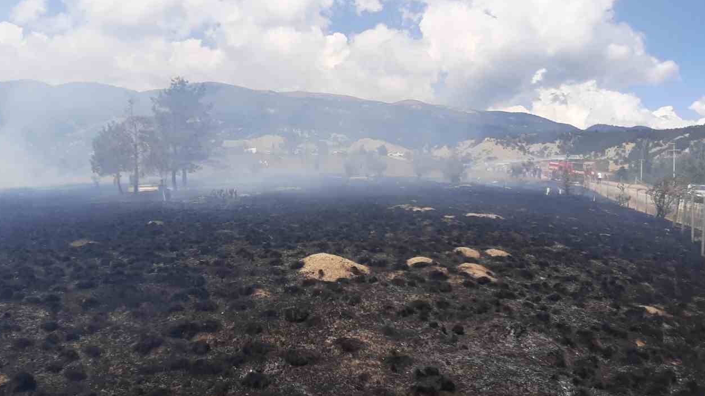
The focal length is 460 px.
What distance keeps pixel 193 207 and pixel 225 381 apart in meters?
53.9

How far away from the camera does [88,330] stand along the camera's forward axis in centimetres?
2068

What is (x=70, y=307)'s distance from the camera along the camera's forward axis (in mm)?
23453

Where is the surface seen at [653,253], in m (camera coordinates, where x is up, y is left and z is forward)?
(-4.73, -25.31, 38.51)

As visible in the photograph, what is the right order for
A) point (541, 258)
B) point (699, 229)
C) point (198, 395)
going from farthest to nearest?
point (699, 229) → point (541, 258) → point (198, 395)

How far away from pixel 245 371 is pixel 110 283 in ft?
47.5

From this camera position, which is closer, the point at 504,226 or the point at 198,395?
the point at 198,395

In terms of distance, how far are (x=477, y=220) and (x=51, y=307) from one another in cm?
4141

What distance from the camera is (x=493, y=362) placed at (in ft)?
60.2

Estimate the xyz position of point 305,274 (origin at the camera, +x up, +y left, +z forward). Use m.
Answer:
(-4.70, 2.88, 27.83)

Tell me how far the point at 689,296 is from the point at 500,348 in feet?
53.4

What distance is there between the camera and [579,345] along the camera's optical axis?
65.8 ft

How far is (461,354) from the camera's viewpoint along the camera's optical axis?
18.9 meters

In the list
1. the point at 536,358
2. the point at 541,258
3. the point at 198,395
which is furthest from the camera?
the point at 541,258

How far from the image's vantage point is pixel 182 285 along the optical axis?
26701 mm

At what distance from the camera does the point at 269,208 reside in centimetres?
6537

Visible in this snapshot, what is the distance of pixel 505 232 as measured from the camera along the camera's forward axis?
144ft

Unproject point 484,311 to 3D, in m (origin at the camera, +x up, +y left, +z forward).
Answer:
(-5.81, -6.71, 23.25)

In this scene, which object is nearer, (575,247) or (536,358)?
(536,358)

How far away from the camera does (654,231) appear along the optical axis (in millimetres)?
50528

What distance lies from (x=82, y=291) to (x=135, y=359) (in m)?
10.4

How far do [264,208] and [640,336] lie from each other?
52.3 m
